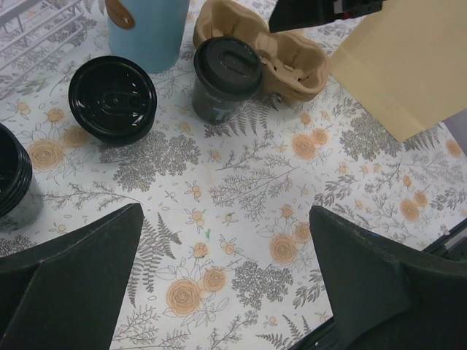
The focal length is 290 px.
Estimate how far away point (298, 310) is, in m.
0.373
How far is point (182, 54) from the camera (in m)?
0.457
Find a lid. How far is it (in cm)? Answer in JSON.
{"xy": [112, 98], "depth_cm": 31.7}
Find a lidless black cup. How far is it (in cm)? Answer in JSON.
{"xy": [20, 193], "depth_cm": 23.1}
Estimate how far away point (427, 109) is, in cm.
47.0
